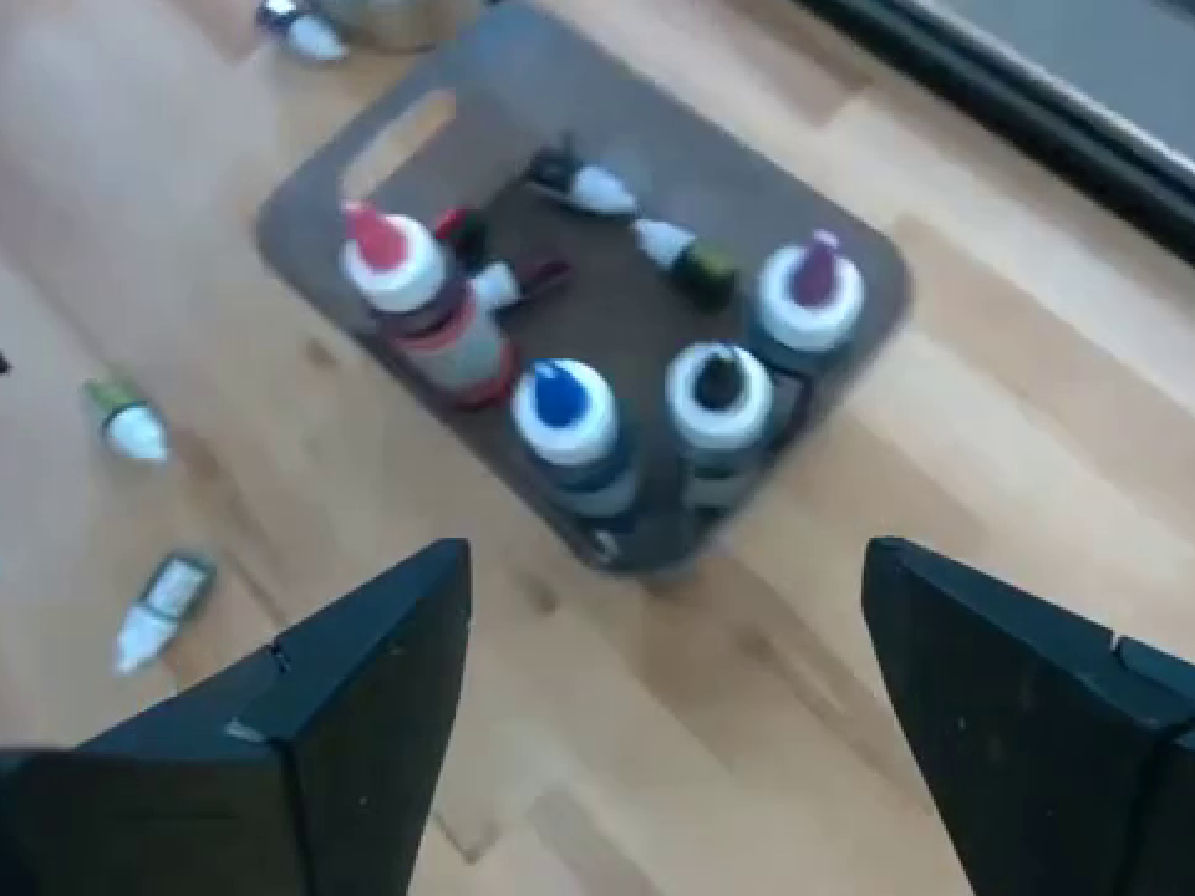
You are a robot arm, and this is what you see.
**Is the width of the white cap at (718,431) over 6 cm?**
No.

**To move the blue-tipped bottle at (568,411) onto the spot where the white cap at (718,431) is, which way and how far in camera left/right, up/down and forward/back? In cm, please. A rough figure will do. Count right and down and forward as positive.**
4, 1, 0

